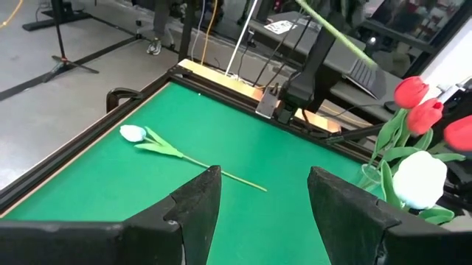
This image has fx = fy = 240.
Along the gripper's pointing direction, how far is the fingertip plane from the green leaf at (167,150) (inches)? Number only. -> 14.7
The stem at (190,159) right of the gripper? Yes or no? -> no
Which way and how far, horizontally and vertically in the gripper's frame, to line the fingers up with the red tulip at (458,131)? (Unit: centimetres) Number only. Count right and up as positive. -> (26.3, -4.1)
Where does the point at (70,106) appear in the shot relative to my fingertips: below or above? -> above
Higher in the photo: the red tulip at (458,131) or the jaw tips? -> the red tulip at (458,131)
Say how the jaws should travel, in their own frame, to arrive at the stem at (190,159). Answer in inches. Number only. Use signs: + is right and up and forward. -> (-4.6, -6.8, 14.8)
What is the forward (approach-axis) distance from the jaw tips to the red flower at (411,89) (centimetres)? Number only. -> 21.5
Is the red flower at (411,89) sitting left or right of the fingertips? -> right
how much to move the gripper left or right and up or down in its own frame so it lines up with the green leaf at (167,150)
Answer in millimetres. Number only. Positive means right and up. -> (-163, -152)
